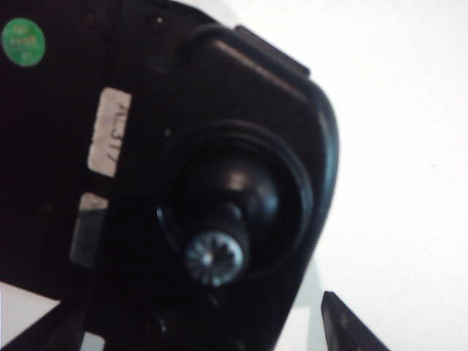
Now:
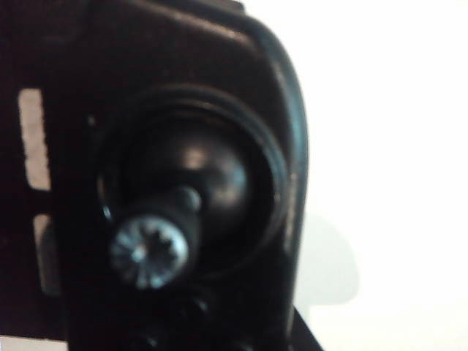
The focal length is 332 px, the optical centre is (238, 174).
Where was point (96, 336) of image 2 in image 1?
on the gripper
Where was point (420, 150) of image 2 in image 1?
out of view
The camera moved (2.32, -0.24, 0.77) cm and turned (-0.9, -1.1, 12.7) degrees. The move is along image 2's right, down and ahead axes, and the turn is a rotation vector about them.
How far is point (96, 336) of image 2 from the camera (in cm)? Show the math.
Same point in image 1: it moves with the camera, so can't triangulate
Depth ~ 6.6 cm
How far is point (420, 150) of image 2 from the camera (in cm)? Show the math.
Same point in image 1: out of view, so can't triangulate
Depth ~ 8.6 cm
